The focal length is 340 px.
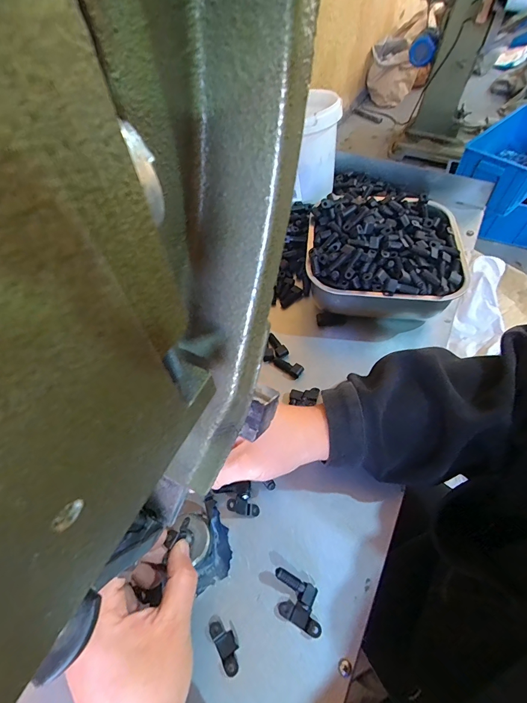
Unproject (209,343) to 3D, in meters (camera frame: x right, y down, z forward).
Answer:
(-0.021, -0.003, 0.130)

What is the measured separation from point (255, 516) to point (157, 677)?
12.8cm

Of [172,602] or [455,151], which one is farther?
[455,151]

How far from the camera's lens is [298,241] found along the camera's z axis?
1.563ft

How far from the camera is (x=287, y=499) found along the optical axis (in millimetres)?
309

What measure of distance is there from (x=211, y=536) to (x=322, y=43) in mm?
2210

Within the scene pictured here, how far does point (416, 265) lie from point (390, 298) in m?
0.050

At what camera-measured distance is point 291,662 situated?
0.250m

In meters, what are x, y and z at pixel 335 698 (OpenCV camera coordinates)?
(0.051, 0.248, 0.240)

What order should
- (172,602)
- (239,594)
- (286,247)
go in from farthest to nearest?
(286,247), (239,594), (172,602)

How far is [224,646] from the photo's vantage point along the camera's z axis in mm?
255

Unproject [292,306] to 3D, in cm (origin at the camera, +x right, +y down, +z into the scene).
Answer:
(3.9, -5.9, 44.5)

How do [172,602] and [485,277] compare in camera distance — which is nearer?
[172,602]

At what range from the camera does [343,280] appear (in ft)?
1.192

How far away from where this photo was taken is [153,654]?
195mm

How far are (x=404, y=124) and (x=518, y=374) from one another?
267.6 centimetres

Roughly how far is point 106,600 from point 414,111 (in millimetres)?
2787

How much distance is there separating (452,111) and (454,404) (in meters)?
2.437

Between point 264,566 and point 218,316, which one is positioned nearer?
point 218,316

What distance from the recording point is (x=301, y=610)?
26.5cm

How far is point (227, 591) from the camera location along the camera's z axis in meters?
0.274

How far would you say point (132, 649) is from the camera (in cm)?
19.3

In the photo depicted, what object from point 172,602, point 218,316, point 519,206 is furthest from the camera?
point 519,206
